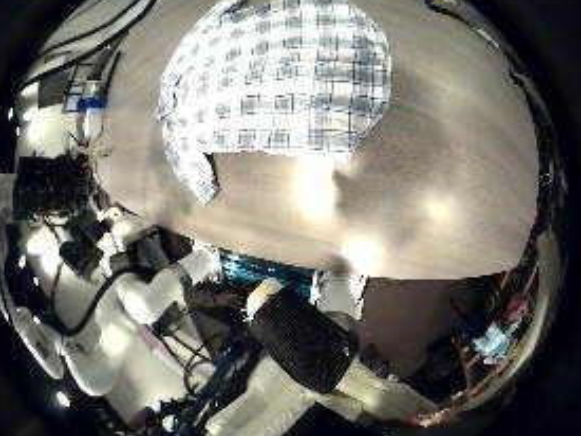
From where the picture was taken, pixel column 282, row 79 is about 21.8 centimetres away.
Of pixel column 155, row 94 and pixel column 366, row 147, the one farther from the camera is pixel column 155, row 94.
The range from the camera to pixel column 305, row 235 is 31.1 centimetres.
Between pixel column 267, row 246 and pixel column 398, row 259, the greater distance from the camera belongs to pixel column 267, row 246.
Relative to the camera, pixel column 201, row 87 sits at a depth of 24.9 centimetres.
